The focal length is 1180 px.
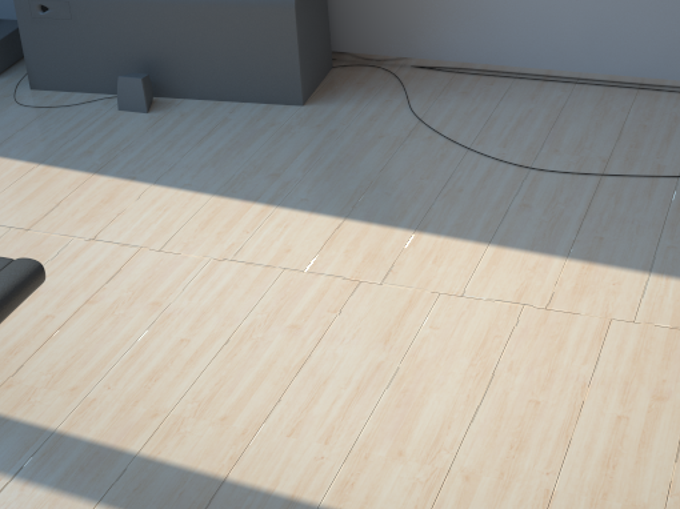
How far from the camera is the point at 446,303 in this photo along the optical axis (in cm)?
340

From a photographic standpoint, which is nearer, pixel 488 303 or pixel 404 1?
pixel 488 303

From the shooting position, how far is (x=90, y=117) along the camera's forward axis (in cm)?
471

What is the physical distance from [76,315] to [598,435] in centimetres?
155

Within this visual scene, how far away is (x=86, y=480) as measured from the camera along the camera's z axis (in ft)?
9.47

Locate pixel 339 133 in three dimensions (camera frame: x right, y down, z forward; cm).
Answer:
(0, -45, 442)

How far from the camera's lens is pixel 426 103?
460 cm

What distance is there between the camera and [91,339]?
3.39 metres

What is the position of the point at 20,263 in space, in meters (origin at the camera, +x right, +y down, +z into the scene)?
(-0.64, 0.02, 2.41)

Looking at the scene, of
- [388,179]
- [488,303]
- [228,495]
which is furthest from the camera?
[388,179]

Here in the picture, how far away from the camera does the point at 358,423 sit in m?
2.98

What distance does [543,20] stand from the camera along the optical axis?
4.59m

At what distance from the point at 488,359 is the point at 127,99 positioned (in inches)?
85.8

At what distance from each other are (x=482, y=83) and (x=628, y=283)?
1.55 meters

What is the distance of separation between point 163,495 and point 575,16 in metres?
2.63

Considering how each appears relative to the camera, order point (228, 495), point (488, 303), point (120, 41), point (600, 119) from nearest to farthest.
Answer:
point (228, 495) → point (488, 303) → point (600, 119) → point (120, 41)

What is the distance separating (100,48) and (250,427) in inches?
91.5

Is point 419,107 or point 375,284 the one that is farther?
point 419,107

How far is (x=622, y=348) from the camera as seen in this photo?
315 cm

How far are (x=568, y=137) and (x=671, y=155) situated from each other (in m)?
0.38

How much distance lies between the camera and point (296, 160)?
4.25 m

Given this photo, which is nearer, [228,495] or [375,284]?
[228,495]

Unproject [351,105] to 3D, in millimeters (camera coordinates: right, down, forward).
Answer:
(45, -585, 4627)
